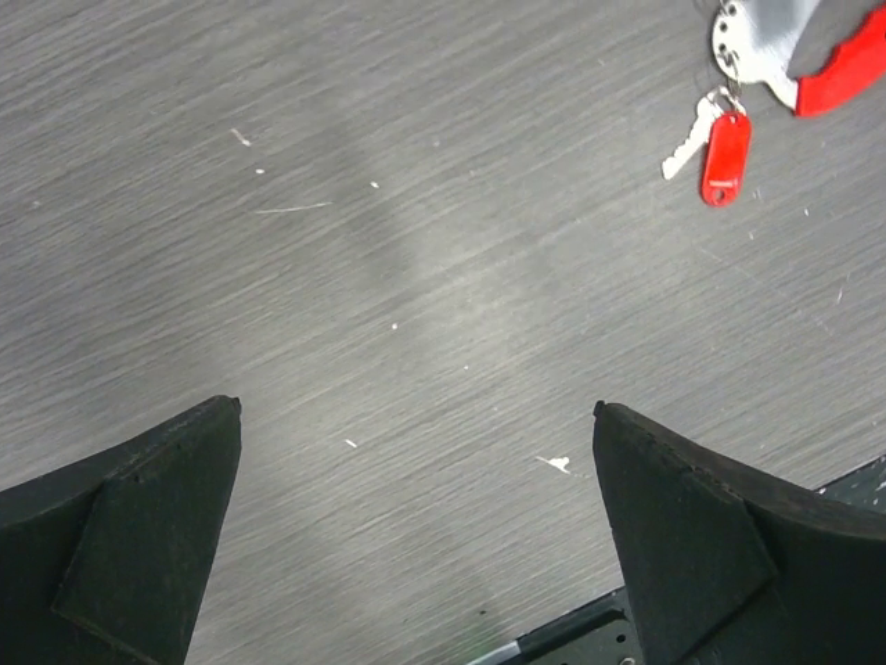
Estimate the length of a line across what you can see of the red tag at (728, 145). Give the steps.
True size ≈ 4.9 cm
Edges: (718, 205), (735, 111)
Size in pixels = √((735 − 718)² + (205 − 111)²) = 96 px
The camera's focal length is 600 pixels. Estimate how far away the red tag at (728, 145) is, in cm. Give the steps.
Depth = focal length × true size / size in pixels = 600 × 4.9 / 96 = 30.6 cm
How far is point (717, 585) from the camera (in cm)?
8.6
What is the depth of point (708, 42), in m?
0.302
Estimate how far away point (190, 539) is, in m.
0.116
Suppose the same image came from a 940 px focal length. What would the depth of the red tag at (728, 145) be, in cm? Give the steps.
Depth = focal length × true size / size in pixels = 940 × 4.9 / 96 = 48.0 cm
